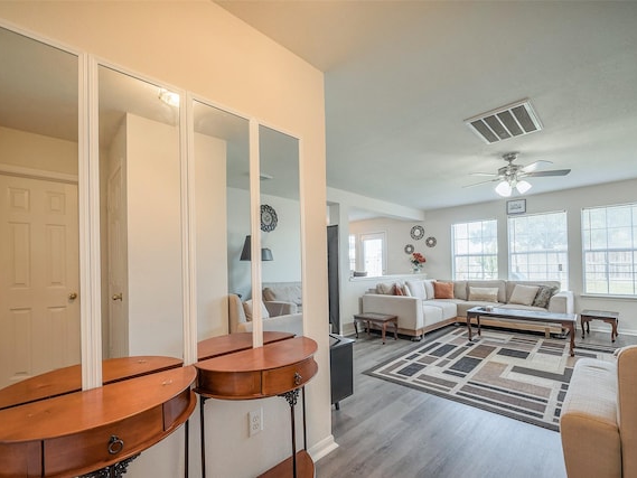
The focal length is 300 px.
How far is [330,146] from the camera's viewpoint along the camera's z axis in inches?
134

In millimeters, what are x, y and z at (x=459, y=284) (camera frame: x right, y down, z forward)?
(3035, 993, 6571)

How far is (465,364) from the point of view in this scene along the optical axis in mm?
3623

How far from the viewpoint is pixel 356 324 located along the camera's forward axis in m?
5.24

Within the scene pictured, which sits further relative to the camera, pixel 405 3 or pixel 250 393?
pixel 405 3

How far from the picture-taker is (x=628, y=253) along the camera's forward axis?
16.7 ft

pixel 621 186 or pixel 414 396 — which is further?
pixel 621 186

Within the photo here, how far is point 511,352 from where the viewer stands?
4.08 meters

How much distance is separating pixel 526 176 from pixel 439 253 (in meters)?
3.65

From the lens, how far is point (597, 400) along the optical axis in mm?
1590

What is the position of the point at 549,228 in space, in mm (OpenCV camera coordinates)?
(4427, -192, 5900)

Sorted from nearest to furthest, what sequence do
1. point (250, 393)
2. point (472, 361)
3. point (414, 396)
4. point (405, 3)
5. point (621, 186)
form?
point (250, 393)
point (405, 3)
point (414, 396)
point (472, 361)
point (621, 186)

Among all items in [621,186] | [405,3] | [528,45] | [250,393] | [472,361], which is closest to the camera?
[250,393]

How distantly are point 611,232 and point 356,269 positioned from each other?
18.3ft

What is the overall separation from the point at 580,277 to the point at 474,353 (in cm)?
307

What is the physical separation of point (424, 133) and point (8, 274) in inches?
128

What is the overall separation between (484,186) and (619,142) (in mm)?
1861

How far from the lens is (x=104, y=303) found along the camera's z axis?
1.20 meters

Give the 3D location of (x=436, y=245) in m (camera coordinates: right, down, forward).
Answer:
(2.83, 0.16, 7.33)

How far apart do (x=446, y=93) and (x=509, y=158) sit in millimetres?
1959

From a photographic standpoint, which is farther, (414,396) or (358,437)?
(414,396)

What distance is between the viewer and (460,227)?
7.08 meters

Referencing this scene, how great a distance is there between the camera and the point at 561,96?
2441 millimetres
